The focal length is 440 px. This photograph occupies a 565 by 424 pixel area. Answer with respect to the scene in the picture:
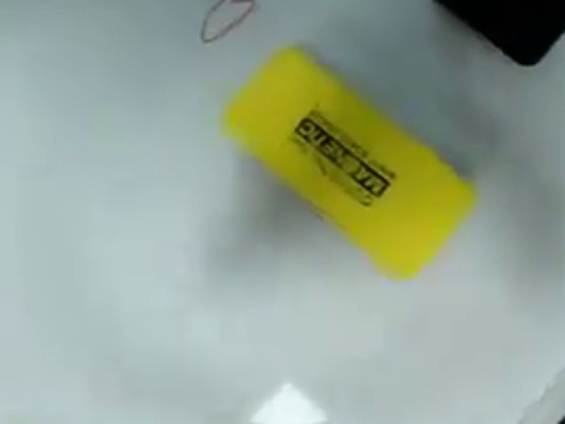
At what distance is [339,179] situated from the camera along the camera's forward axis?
17.8 cm

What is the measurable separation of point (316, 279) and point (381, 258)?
0.039m

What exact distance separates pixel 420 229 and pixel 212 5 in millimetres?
170

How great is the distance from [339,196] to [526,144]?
99 millimetres

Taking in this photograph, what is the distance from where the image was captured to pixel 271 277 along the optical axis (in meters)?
0.204

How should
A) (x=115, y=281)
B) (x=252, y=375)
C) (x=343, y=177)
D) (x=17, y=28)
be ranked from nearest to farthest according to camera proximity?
(x=343, y=177)
(x=252, y=375)
(x=115, y=281)
(x=17, y=28)

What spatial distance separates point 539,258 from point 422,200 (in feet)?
0.228

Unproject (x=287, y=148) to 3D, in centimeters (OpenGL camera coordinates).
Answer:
(0.2, 2.7, -18.5)

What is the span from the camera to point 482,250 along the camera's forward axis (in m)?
0.186

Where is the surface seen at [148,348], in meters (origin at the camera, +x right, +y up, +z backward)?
(-0.070, -0.069, -0.212)

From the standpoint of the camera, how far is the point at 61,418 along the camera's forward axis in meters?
0.218

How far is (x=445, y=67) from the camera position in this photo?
0.201 m

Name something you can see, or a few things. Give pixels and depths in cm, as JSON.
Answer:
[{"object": "yellow eraser", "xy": [350, 161], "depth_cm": 17.9}]

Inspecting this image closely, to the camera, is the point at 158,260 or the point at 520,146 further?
the point at 158,260

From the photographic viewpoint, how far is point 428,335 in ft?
0.610

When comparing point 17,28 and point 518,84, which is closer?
point 518,84

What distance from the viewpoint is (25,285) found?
0.762 feet

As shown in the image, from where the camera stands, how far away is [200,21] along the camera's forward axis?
230mm
